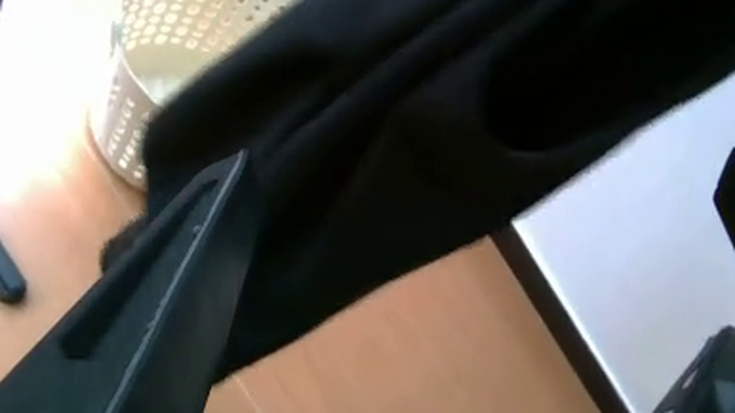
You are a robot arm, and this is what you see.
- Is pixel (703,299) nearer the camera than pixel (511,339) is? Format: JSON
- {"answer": true}
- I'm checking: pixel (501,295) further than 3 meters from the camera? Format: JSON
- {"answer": false}
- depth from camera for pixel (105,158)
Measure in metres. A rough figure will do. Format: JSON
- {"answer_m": 1.2}
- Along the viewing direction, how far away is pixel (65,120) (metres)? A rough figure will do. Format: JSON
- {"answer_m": 1.2}
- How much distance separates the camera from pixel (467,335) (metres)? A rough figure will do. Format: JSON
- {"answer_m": 1.6}
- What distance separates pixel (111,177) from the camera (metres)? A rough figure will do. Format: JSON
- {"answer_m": 1.2}
